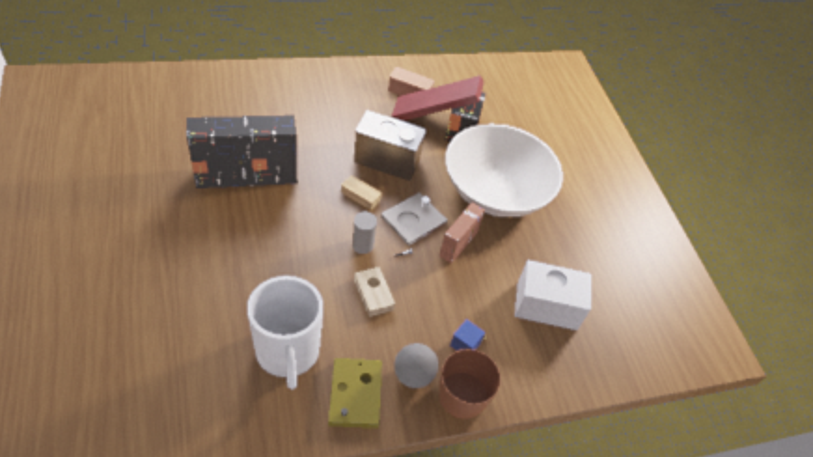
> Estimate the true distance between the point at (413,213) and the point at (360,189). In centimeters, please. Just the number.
9
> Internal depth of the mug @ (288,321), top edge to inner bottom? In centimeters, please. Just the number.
10
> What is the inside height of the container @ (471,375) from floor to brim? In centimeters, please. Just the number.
5
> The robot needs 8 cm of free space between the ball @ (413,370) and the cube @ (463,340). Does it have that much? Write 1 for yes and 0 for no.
0
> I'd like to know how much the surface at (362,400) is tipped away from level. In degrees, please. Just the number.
0
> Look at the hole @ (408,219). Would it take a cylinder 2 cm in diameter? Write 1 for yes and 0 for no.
1
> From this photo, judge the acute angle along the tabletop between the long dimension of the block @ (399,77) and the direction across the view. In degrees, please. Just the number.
21
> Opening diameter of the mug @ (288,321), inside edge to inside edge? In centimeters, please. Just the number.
8
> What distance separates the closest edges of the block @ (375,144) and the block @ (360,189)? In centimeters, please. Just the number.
4
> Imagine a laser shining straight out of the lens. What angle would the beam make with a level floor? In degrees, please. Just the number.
51
